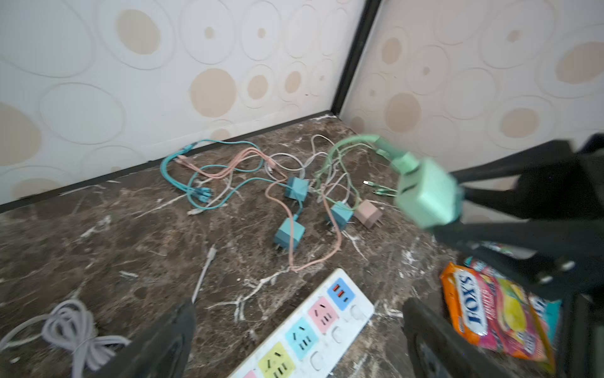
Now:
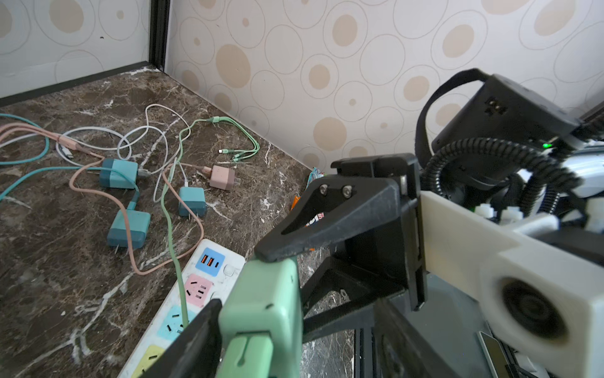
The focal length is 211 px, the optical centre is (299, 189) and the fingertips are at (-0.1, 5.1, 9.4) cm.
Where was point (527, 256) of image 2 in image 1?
out of view
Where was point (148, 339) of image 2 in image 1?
[278, 335]
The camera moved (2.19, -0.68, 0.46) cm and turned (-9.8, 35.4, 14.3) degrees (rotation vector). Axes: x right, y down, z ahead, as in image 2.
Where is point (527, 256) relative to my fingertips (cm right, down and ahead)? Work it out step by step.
In image 1: out of view, so can't triangulate
Estimated depth ≈ 7.9 cm
Right of the camera ≈ 8.6 cm
Down from the camera ≈ 2.3 cm
From the fingertips = (right, down, depth) - fingertips = (8.6, 2.3, 7.9) - (-0.1, 5.1, 9.4) = (8.7, -2.8, -1.5) cm
Would the fingertips close on that exact spot? no
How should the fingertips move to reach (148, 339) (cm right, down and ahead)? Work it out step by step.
In image 1: (278, 335)
Lens distortion: small, but non-square pixels can throw off triangulation
Estimated depth ≈ 24.3 cm
Right of the camera ≈ -17.4 cm
Down from the camera ≈ 16.1 cm
From the fingertips = (right, down, depth) - fingertips = (-17.4, 16.1, 24.3) - (-0.1, 5.1, 9.4) = (-17.3, 11.0, 14.9) cm
Would the fingertips close on that exact spot? no
